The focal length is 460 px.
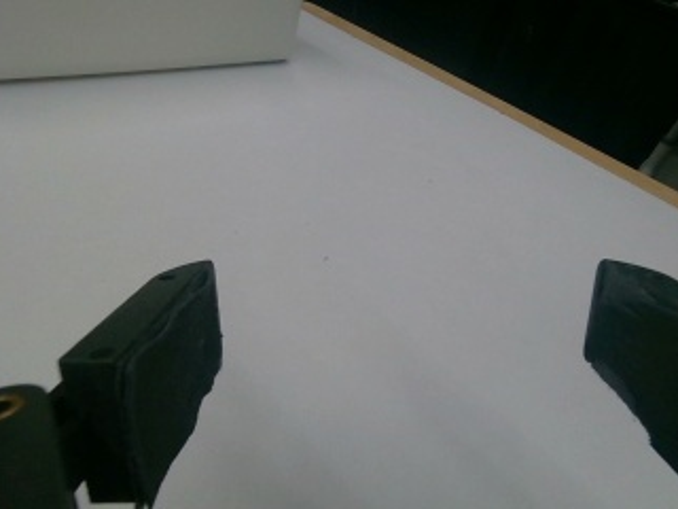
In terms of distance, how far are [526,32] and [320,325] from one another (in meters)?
1.525

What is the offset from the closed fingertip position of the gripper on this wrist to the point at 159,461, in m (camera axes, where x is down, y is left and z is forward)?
(0.025, 0.042, -0.040)

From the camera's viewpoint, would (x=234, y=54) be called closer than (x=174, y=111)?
No

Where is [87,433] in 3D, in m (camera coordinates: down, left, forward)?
(0.025, 0.034, 0.065)

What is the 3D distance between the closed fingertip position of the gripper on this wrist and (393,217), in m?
0.157

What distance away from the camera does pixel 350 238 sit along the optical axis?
0.797 ft

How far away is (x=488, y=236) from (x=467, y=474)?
149 millimetres

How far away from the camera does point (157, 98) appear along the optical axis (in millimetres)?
316

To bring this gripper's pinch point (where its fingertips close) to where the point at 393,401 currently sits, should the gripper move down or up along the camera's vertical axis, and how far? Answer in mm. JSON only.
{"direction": "down", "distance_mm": 49}

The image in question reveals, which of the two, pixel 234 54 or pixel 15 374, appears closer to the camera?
pixel 15 374

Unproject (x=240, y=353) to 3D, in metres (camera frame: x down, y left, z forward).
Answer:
(0.037, 0.037, 0.177)

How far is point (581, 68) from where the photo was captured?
1.608 meters

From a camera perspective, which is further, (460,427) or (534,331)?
(534,331)

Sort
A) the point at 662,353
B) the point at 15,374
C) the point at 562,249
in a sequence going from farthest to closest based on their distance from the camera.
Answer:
the point at 562,249 > the point at 15,374 > the point at 662,353

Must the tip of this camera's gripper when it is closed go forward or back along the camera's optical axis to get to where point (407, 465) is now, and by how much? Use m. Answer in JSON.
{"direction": "forward", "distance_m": 0.044}

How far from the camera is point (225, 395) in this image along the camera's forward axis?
0.536ft

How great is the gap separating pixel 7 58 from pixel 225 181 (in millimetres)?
153

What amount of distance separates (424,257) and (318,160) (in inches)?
4.02

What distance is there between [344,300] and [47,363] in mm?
113

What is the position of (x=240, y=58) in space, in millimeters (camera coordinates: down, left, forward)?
(-160, 80, 378)

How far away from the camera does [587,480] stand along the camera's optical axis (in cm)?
16.3

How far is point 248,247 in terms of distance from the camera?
22.3 centimetres

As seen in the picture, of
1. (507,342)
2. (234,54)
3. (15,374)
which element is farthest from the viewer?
(234,54)

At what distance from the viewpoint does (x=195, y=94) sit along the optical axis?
333 millimetres

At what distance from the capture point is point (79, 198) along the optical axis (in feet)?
0.743

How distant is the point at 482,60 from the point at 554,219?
1.366m

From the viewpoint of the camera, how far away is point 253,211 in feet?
0.802
